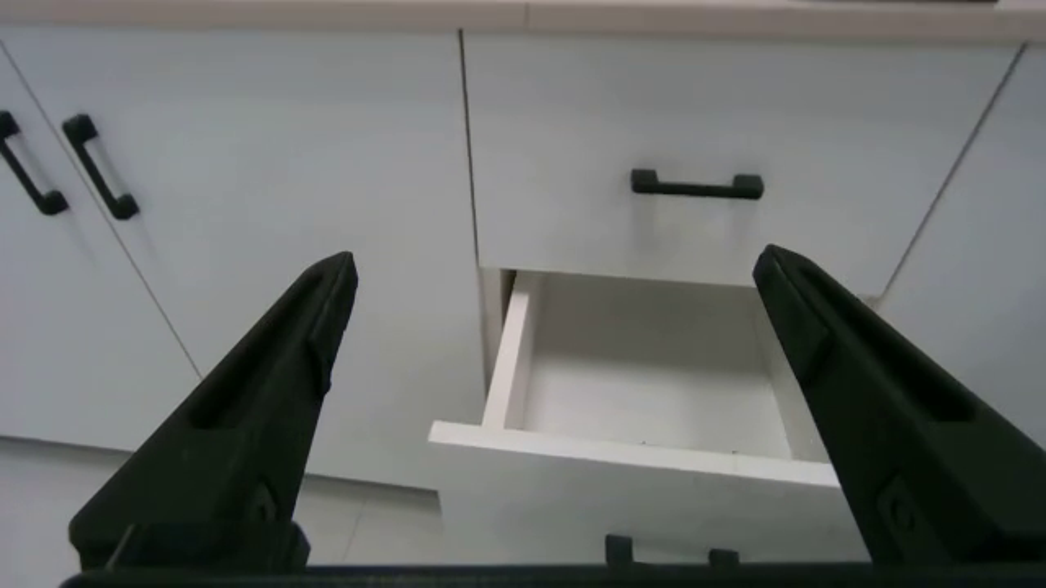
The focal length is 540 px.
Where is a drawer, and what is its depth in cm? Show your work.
Position in the image: (837, 120)
Endpoints: (473, 159), (947, 171)
Size in the image = sqrt((947 - 473)**2 + (171 - 159)**2) = 474 px
Physical size ~ 35.8 cm
Depth = focal length * physical size / size in the image = 540 * 35.8 / 474 = 40.8 cm
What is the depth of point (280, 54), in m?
0.391
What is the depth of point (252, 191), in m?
0.477
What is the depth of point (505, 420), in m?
0.428
